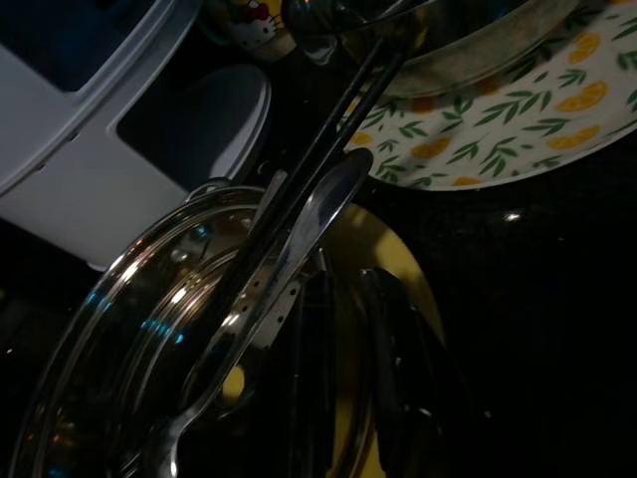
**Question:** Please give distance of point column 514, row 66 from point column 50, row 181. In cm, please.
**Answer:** 28.2 centimeters

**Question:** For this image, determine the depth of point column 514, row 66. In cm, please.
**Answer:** 21.2 centimeters

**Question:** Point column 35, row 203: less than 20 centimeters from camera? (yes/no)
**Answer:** no

